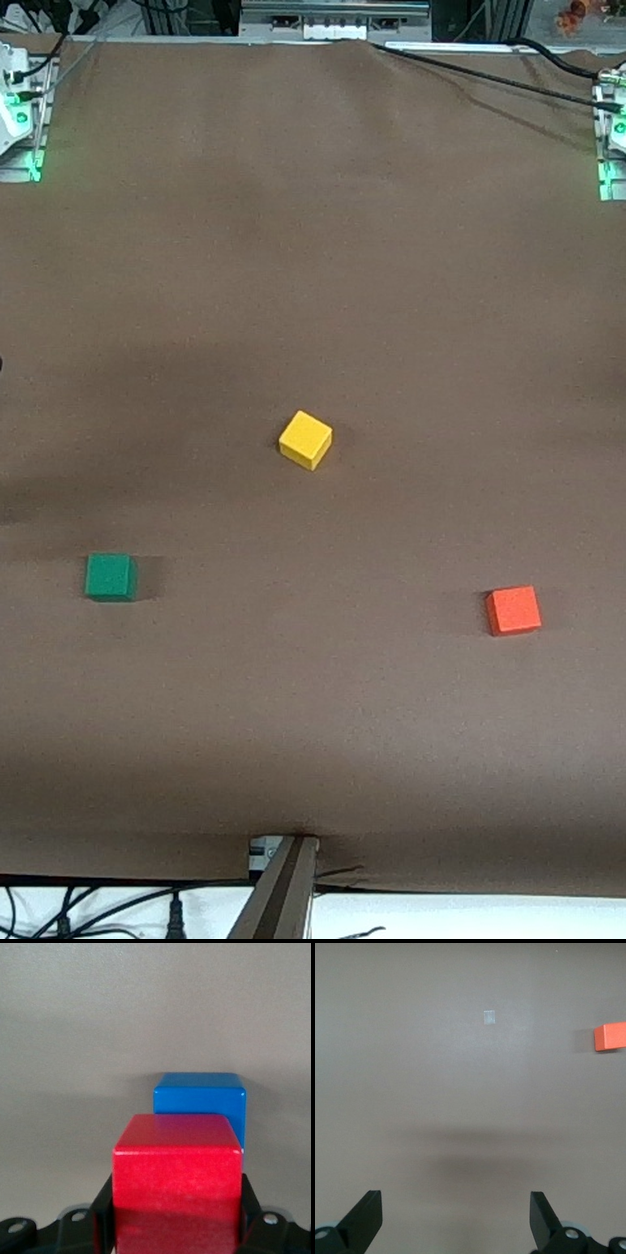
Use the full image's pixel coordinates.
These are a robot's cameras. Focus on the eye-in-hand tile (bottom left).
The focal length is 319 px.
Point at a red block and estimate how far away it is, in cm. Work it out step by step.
Pixel: (177, 1183)
Edges: (111, 1188), (241, 1188)
Span in pixels = 241 - 111 = 130 px
True span ≈ 5.1 cm
Depth = focal length · true span / span in pixels = 319 · 5.1 / 130 = 12.5 cm
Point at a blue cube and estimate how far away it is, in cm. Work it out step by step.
Pixel: (202, 1100)
Edges: (153, 1108), (244, 1111)
Span in pixels = √((244 - 153)² + (1111 - 1108)²) = 91 px
True span ≈ 4.9 cm
Depth = focal length · true span / span in pixels = 319 · 4.9 / 91 = 17.2 cm
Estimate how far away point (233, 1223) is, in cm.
12.7
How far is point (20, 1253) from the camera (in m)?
0.102
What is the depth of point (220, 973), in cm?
20.1
